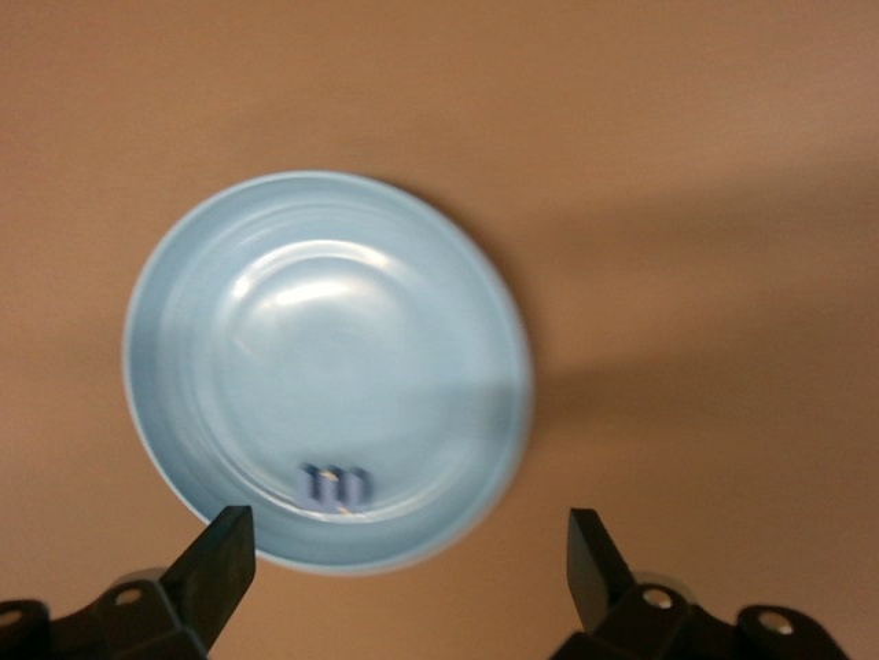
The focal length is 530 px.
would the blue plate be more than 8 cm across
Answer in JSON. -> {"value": true}
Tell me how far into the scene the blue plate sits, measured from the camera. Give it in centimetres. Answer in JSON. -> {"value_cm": 27.3}
